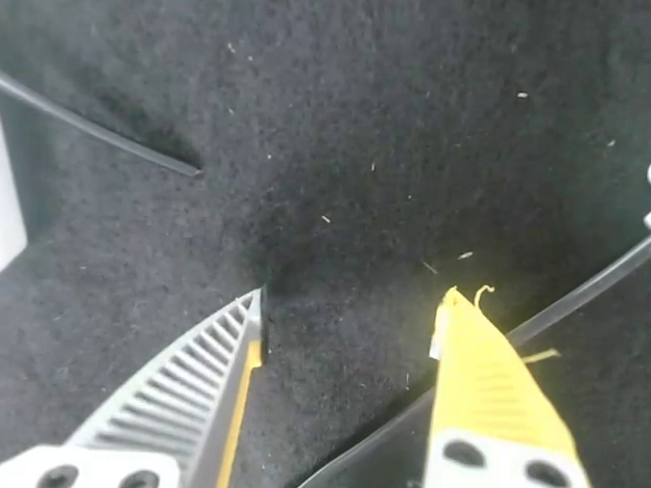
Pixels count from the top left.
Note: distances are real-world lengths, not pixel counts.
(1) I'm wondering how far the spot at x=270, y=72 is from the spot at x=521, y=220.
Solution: 7.4 centimetres.
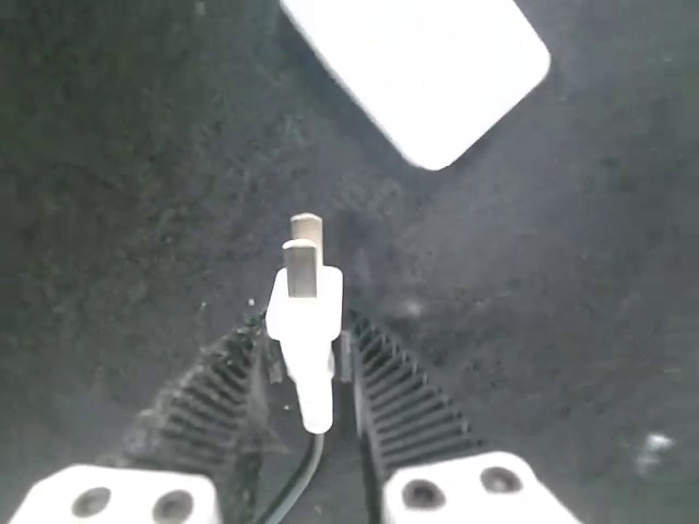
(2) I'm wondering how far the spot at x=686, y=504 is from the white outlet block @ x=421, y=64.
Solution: 16.5 centimetres.
